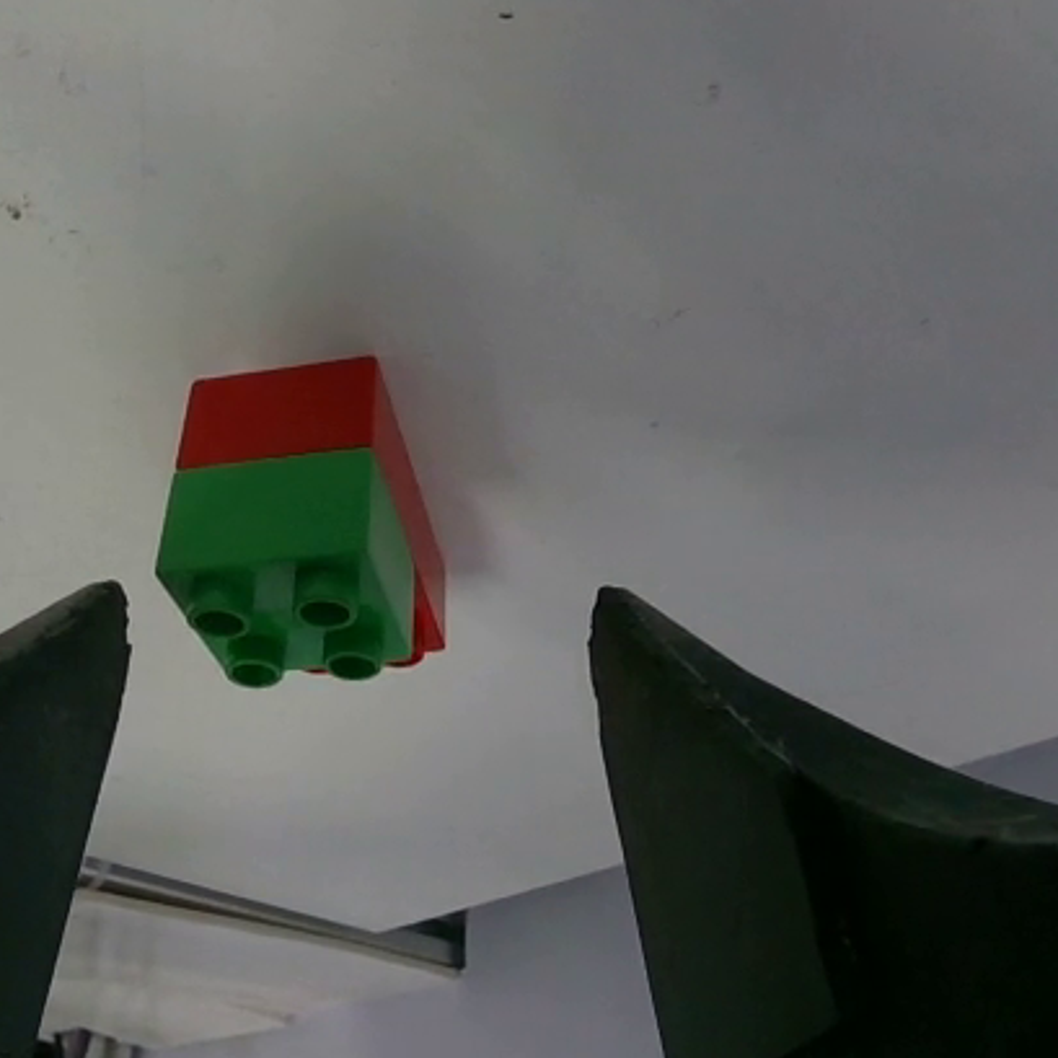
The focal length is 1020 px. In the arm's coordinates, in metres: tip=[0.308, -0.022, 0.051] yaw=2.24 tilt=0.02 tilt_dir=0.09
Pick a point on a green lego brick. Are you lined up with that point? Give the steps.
Green lego brick: pixel (285, 567)
Where the gripper would land: (353, 604)
Offset right in the image ≈ -0.010 m
Offset up in the image ≈ 0.005 m
Image right, in the arm's axes = (cos(yaw), sin(yaw)) = (cos(2.24), sin(2.24)) = (-0.620, 0.784)
Image up, in the arm's axes = (-sin(yaw), cos(yaw)) = (-0.784, -0.620)
Move = offset right × image right + offset up × image up = -0.010 × (-0.620, 0.784) + 0.005 × (-0.784, -0.620) = (0.002, -0.011) m
New position = tip + move = (0.308, -0.022) + (0.002, -0.011) = (0.310, -0.033) m
Distance to move = √(0.002² + (-0.011)²) = 0.011 m
Lined up (within 0.02 m)? 0.011 < 0.02, so yes
